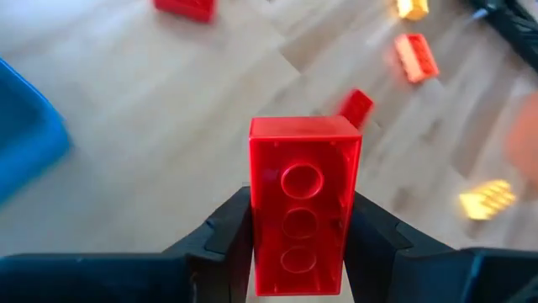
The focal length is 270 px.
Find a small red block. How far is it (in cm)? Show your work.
Pixel: (357, 105)
Edge pixels: (345, 98), (366, 116)
Size in the image = sqrt((366 - 345)**2 + (116 - 98)**2) = 28 px
True size ~ 3.3 cm
Depth = focal length * true size / size in the image = 270 * 3.3 / 28 = 31.8 cm
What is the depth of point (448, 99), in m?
0.41
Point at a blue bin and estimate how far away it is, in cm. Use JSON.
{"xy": [34, 139], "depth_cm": 18.0}
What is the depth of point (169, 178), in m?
0.26
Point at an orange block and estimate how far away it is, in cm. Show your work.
Pixel: (414, 50)
Edge pixels: (407, 34), (425, 79)
Size in the image = sqrt((425 - 407)**2 + (79 - 34)**2) = 48 px
True size ~ 6.8 cm
Depth = focal length * true size / size in the image = 270 * 6.8 / 48 = 38.2 cm
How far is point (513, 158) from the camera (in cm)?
41.6
